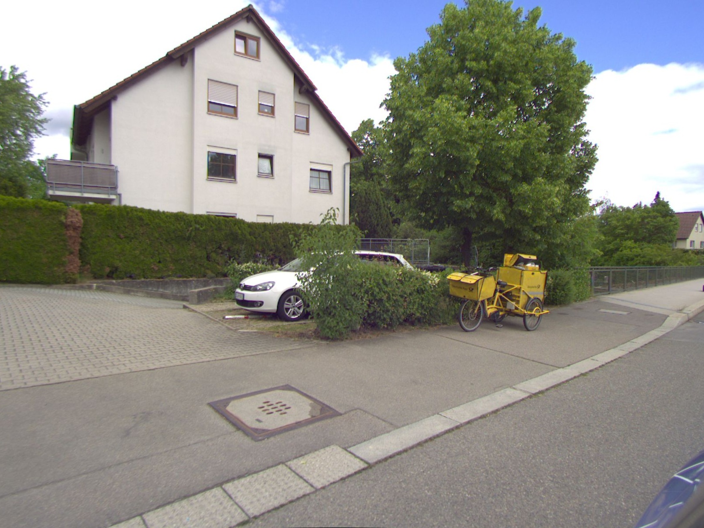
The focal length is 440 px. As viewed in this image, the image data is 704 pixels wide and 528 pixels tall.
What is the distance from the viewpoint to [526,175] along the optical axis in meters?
11.5

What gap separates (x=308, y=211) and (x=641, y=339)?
1528cm

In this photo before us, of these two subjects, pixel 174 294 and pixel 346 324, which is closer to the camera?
pixel 346 324

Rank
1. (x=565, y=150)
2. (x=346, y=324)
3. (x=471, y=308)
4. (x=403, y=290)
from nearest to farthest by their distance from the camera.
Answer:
(x=346, y=324) → (x=403, y=290) → (x=471, y=308) → (x=565, y=150)

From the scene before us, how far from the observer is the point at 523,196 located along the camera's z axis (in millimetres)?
10104

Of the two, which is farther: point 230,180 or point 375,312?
point 230,180

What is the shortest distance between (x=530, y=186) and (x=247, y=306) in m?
6.58

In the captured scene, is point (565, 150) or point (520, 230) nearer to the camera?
point (520, 230)

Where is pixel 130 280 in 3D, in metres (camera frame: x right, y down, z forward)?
(-7.35, 0.55, 14.23)

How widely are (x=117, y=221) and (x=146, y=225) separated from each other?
0.90 m

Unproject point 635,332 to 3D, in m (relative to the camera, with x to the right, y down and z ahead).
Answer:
(5.95, 1.40, 9.42)

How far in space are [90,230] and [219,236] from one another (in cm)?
417

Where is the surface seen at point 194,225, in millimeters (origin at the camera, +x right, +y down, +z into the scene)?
(-5676, -1316, 15520)

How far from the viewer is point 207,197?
59.5ft

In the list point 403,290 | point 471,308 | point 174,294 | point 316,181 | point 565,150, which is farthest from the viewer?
point 316,181

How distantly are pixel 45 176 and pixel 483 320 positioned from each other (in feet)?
49.4

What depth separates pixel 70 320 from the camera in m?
7.50

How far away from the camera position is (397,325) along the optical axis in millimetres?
7842

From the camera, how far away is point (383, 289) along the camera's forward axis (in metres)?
7.39

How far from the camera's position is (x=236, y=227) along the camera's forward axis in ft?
53.3

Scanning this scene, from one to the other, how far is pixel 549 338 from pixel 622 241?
56.8 metres

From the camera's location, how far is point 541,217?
11143mm

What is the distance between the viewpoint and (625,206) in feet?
185
